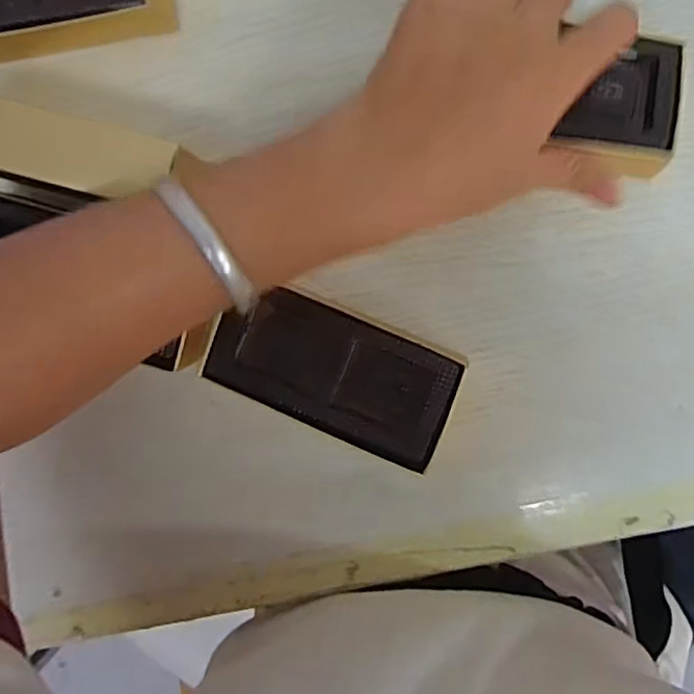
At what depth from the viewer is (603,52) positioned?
0.724 ft

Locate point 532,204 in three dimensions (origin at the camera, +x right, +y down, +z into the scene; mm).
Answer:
(91, -70, 296)

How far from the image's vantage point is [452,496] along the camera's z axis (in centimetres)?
32.5

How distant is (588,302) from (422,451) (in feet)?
0.359

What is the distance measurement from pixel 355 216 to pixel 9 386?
129mm

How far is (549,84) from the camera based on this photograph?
221mm

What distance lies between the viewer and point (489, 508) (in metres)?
0.320

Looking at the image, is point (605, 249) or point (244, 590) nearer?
point (605, 249)

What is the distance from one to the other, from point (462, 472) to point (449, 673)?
0.310 ft

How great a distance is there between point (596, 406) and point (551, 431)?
26 mm

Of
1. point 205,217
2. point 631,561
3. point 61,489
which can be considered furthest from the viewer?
point 631,561

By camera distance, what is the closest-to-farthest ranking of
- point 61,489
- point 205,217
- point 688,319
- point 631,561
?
point 205,217
point 688,319
point 61,489
point 631,561

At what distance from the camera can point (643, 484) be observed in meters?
0.305

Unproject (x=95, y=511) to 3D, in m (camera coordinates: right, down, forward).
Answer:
(-0.127, 0.083, 0.348)

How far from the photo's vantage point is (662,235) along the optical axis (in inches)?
11.26

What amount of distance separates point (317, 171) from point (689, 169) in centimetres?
18.8

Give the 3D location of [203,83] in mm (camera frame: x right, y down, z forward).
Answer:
(-71, -132, 315)

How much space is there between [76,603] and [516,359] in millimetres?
266

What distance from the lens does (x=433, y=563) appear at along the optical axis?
0.328 meters

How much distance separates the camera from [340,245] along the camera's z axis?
8.79 inches

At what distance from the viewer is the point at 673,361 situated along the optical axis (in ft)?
0.968

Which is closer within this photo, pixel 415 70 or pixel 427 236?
pixel 415 70

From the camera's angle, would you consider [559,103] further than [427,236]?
No
